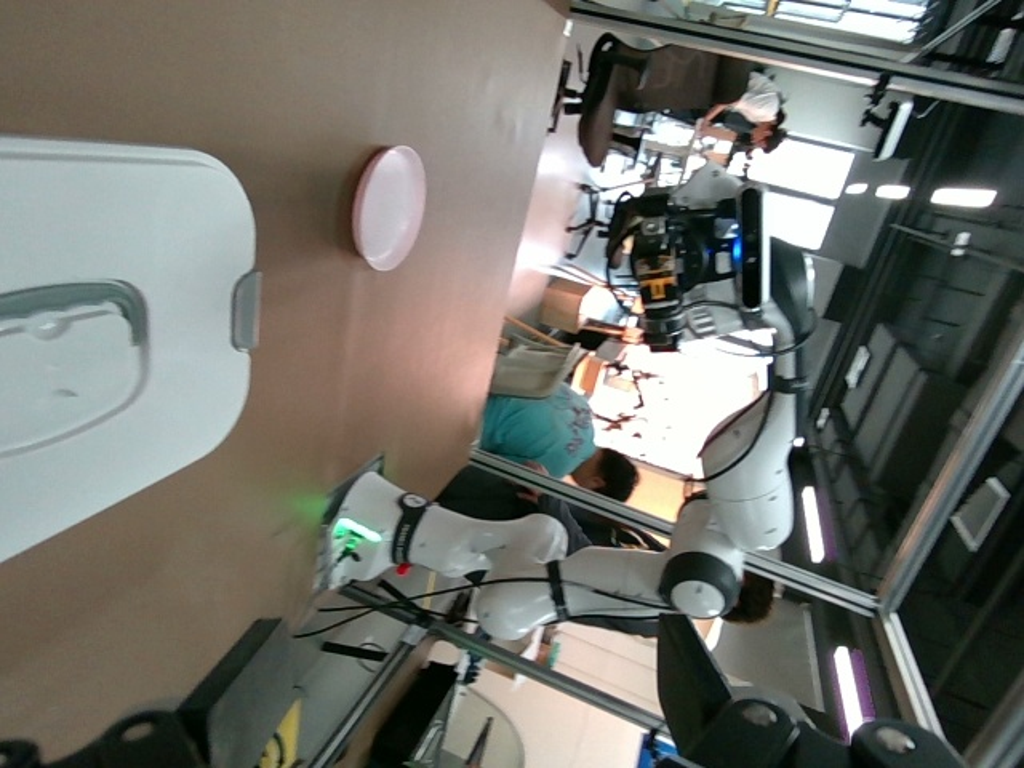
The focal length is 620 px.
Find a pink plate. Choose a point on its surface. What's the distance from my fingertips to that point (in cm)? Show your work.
Where the fingertips would meet: pixel (478, 625), depth ≈ 16.4 cm
Pink plate: pixel (389, 204), depth ≈ 91.2 cm
Forward = object depth − fingertip depth = 91.2 − 16.4 = 74.8 cm
Right of the fingertips ≈ -17.8 cm
Down from the fingertips ≈ -33.8 cm
Distance = √(forward² + right² + down²) = √(74.8² + (-17.8)² + (-33.8)²) = 84.0 cm
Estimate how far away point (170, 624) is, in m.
0.760
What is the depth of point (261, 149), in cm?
64.5
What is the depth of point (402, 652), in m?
1.609
